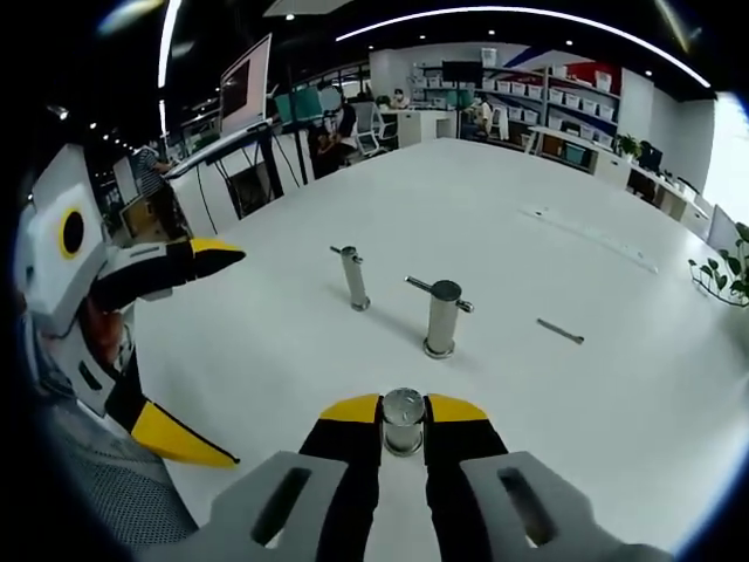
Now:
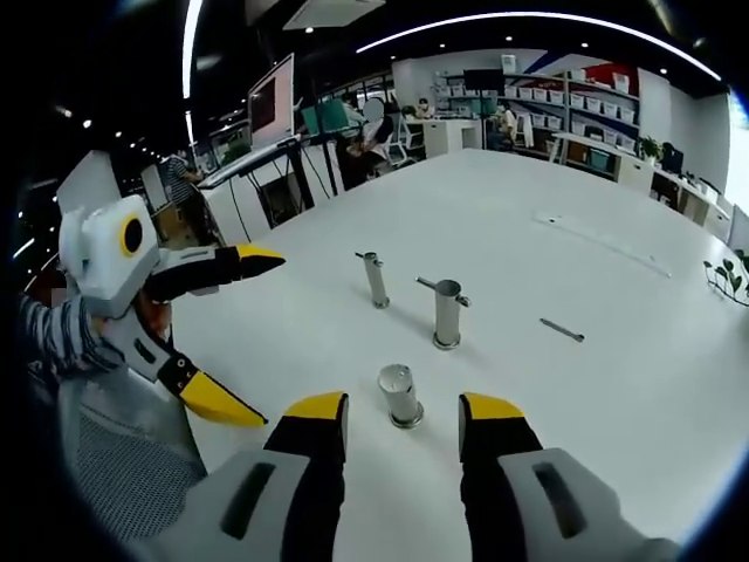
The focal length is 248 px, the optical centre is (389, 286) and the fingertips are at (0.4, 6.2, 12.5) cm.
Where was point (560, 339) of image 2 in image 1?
[559, 341]
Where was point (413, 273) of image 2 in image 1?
[399, 272]
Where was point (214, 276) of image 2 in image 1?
[168, 277]
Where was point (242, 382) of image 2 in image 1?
[209, 402]
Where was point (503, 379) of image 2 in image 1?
[504, 390]
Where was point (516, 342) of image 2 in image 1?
[514, 347]
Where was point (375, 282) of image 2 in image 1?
[353, 281]
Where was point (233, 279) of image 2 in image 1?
[187, 279]
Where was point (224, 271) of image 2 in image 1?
[178, 269]
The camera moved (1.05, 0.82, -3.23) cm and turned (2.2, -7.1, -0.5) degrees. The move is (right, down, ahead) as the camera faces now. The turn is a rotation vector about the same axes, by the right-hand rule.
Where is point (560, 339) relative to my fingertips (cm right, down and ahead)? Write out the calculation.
Same point in image 1: (559, 341)
Lens distortion: large, but it mostly cancels out here
Corrected for the turn = (559, 341) rotated by (-2.2, 7.1, 0.5) degrees = (610, 359)
Shift in x = 610 - 560 = 50 px
Pixels from centre = 610 - 389 = 221 px
Depth = (focal length * move right - pixels from centre * move ahead) / shift = (248 * 1.05 - 221 * (-3.23)) / 50 = (260.4 - (-713.83)) / 50 = 974.23 / 50 = 19.5 cm
Right of the camera: about 16.6 cm
Down from the camera: about 5.1 cm
From the fingertips = (right, down, depth) - fingertips = (16.6, 5.1, 19.5) - (0.4, 6.2, 12.5) = (16.2, -1.1, 7.0) cm
Would closing now pinch that exact spot? no
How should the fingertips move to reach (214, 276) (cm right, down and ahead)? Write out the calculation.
Same point in image 1: (168, 277)
Lens distortion: too large to triangulate
Depth: about 18.2 cm
Right of the camera: about -15.6 cm
Down from the camera: about -0.8 cm
From the fingertips = (right, down, depth) - fingertips = (-15.6, -0.8, 18.2) - (0.4, 6.2, 12.5) = (-16.0, -7.0, 5.7) cm
Would closing now pinch that exact spot? no
